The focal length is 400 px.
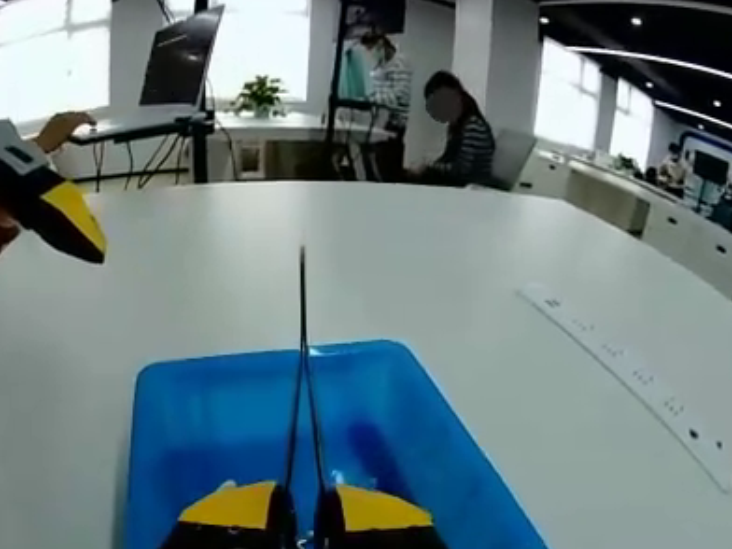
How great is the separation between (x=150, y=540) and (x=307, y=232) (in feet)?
1.32

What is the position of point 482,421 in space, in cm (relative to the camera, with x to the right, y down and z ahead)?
(7.2, 8.5, 21.7)

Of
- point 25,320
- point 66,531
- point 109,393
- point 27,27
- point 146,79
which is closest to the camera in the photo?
point 66,531

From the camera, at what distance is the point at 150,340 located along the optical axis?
23.9cm

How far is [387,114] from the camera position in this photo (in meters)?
2.32

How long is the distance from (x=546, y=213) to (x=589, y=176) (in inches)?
96.09

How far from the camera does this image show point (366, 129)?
213.8 centimetres

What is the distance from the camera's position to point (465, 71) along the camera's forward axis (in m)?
3.91

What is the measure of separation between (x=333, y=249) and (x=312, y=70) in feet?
13.84

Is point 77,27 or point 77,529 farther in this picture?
point 77,27

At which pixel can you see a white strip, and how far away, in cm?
[624,363], 29.2 cm

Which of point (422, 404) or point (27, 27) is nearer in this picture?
point (422, 404)

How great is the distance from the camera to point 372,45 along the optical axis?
5.635ft

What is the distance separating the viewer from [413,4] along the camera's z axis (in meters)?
3.91

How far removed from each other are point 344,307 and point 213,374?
0.17 m

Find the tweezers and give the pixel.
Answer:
[303, 359]

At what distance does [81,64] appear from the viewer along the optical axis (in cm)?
300.7

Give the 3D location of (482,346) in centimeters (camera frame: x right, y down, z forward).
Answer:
(9.1, 5.3, 29.1)

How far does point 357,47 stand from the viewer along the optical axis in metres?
1.69

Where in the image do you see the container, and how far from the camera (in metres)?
(215, 415), 0.159 metres
